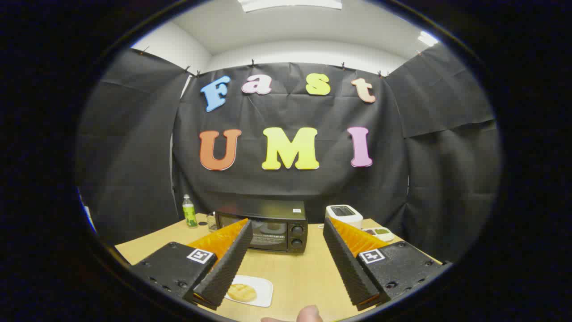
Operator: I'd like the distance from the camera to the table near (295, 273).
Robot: Relative to the camera, the table near (295, 273) sits at a depth of 350 mm.
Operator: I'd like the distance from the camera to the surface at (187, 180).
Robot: Relative to the camera, the surface at (187, 180) sits at a depth of 842 mm.
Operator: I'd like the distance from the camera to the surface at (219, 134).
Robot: Relative to the camera, the surface at (219, 134) sits at a depth of 896 mm.
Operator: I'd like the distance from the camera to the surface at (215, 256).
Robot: Relative to the camera, the surface at (215, 256) sits at a depth of 66 mm.
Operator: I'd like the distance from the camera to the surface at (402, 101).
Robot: Relative to the camera, the surface at (402, 101) sits at a depth of 810 mm.
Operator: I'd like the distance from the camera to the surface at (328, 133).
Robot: Relative to the camera, the surface at (328, 133) sits at a depth of 915 mm.
